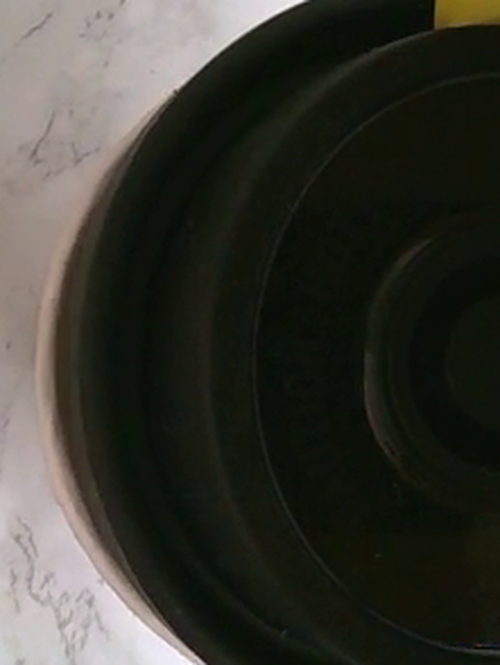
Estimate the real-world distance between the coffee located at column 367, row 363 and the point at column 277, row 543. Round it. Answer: 2 centimetres
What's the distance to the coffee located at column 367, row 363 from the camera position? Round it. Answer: 9 centimetres
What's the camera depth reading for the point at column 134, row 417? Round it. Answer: 9 centimetres
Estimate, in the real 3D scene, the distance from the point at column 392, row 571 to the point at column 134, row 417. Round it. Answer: 3 centimetres
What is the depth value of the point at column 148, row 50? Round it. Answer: 22 centimetres
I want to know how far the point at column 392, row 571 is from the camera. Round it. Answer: 9 centimetres
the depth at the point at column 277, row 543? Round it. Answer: 8 centimetres
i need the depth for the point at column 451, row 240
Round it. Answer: 9 centimetres
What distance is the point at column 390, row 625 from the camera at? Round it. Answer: 9 centimetres
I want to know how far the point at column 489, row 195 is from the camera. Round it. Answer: 9 centimetres
